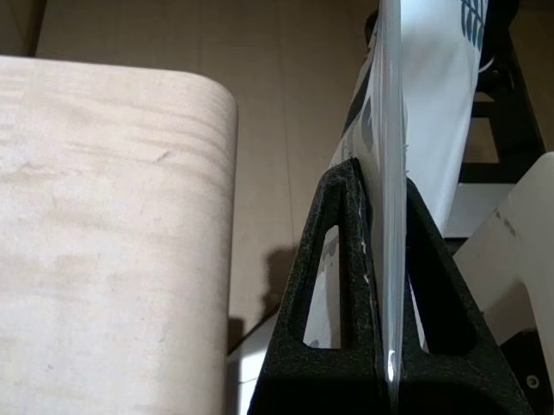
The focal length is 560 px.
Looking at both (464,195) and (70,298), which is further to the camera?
(464,195)

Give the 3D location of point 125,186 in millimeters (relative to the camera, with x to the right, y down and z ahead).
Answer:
(-88, -13, 332)

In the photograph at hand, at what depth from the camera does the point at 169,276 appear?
310 mm

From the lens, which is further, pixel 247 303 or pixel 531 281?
pixel 247 303

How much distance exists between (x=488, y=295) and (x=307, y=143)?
1048 mm

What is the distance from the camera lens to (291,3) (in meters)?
1.52

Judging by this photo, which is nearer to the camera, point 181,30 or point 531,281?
point 531,281

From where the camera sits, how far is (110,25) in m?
1.39

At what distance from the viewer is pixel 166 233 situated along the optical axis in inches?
12.67

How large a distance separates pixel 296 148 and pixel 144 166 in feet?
3.19

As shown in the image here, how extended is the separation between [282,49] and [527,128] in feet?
3.33

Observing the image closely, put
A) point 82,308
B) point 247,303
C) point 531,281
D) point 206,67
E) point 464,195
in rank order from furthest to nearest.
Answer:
point 206,67
point 247,303
point 464,195
point 82,308
point 531,281

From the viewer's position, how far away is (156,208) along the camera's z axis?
328 mm

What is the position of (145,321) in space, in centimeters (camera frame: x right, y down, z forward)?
(-6.8, 5.9, 29.6)

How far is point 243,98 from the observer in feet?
4.41

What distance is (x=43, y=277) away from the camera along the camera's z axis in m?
0.30

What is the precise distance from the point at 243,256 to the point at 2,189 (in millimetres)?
838

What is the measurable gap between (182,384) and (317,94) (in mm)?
1163

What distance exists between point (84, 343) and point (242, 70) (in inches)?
46.14

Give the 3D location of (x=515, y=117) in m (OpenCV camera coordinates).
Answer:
(0.225, -0.085, 0.507)

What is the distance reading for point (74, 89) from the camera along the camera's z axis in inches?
14.22

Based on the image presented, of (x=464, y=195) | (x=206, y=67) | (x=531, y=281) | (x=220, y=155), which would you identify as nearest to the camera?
(x=531, y=281)

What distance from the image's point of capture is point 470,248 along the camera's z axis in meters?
0.30
